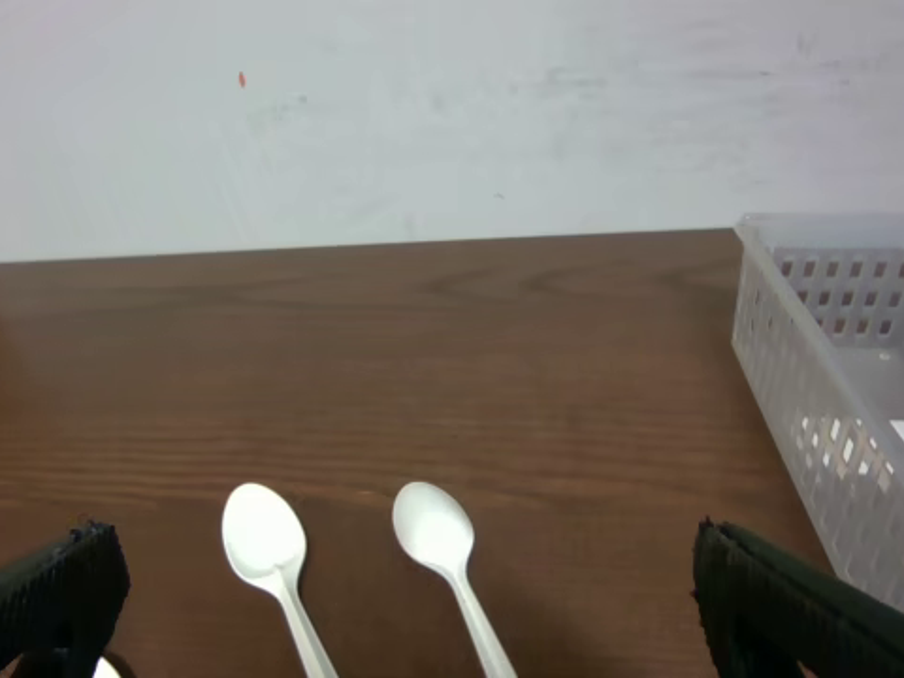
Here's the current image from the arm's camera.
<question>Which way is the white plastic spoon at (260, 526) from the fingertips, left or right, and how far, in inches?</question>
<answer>2.7in left</answer>
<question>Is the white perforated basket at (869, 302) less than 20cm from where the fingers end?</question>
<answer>No</answer>
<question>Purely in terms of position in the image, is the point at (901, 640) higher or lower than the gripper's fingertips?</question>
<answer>Lower</answer>
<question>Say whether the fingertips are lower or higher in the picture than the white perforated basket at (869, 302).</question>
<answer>Lower</answer>
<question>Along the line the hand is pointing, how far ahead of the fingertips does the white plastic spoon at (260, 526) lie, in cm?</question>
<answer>~16.1cm</answer>
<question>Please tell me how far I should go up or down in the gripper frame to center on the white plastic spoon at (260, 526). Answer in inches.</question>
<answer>5.7in down</answer>
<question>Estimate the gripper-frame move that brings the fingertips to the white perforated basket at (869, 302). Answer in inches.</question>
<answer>11.5in right, 2.9in down, 11.1in forward</answer>
